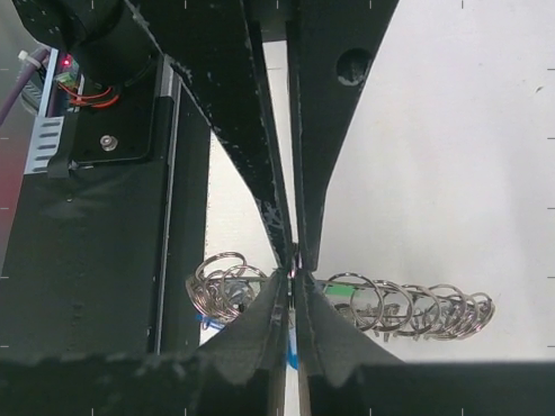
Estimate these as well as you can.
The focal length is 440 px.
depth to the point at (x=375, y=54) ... 9.6 cm
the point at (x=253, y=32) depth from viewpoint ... 9.3 cm
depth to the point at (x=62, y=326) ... 33.0 cm
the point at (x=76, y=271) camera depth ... 34.5 cm
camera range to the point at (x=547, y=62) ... 35.4 cm
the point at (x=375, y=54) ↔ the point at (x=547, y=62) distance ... 33.8 cm
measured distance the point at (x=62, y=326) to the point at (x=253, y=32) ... 31.1 cm
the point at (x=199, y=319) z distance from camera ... 32.3 cm
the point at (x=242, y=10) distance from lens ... 8.5 cm
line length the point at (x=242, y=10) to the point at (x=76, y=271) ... 31.3 cm
